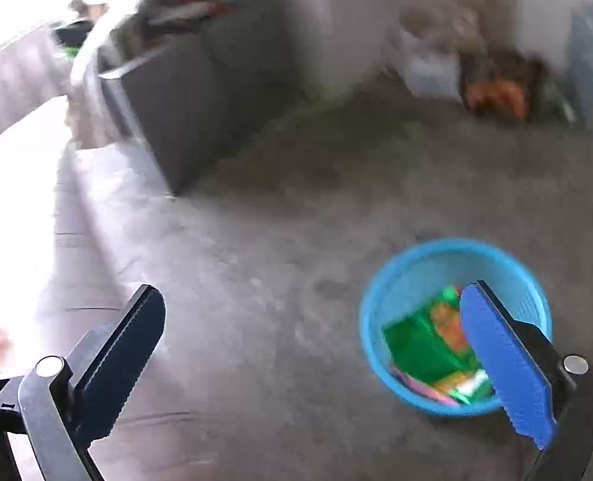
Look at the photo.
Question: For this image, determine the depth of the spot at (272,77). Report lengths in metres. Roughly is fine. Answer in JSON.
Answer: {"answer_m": 1.12}

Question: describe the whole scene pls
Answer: Two gripper fingers with blue pads reach in from the bottom corners, over a grey floor. A round light blue basket on the right holds a green packet and other colourful wrappers. Behind are a dark grey boxy object at upper left and a blurry pile of items at upper right, with a pale, brightly lit surface along the left edge.

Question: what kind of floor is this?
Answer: It's a bare grey floor that looks like rough concrete.

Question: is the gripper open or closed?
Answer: open, fingers wide apart

